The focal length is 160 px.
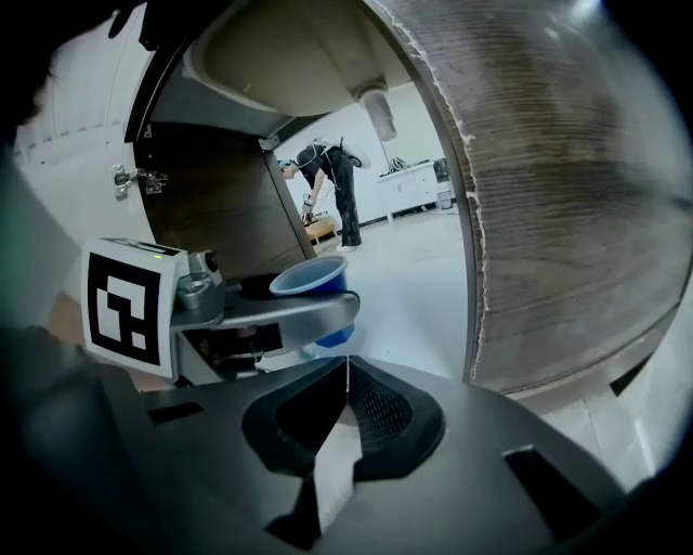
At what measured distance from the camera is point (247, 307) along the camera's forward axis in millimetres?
101

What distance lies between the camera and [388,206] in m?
2.783

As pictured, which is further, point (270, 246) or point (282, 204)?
point (282, 204)

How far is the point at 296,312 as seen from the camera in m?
0.102

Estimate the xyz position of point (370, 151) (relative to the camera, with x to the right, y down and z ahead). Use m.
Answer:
(0.474, -2.585, 2.867)

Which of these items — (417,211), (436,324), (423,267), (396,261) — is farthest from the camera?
(417,211)

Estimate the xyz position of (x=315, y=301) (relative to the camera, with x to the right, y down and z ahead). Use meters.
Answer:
(-0.022, 0.017, 0.111)

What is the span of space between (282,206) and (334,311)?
19.53 inches

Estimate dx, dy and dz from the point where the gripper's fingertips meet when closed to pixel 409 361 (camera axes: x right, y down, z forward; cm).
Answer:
(7.1, 3.4, 4.6)

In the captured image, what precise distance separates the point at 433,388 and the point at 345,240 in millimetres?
1838

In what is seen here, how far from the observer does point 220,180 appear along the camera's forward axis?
0.981 feet

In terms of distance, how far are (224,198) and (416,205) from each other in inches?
115.28

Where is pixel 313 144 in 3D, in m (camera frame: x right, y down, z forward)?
(-0.358, -1.389, 1.428)

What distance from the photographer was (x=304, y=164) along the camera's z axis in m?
1.474

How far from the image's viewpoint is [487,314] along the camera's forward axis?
0.212 ft

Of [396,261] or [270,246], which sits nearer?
[270,246]

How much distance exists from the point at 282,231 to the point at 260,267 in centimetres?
14.8

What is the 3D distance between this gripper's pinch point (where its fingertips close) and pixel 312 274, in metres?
0.089

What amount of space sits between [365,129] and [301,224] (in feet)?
11.720

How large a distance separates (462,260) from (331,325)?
847 mm

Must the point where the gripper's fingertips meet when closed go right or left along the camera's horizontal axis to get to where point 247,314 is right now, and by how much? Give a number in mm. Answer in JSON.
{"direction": "left", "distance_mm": 57}

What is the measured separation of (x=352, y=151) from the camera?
4.822 ft

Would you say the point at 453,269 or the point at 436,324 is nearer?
the point at 436,324

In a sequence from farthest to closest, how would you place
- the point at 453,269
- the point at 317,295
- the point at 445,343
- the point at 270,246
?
1. the point at 453,269
2. the point at 270,246
3. the point at 445,343
4. the point at 317,295

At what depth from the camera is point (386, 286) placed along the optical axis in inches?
30.92

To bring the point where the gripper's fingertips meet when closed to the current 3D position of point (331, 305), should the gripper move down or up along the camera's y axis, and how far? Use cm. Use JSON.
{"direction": "up", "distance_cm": 3.4}

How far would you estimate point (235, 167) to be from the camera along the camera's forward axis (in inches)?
13.33
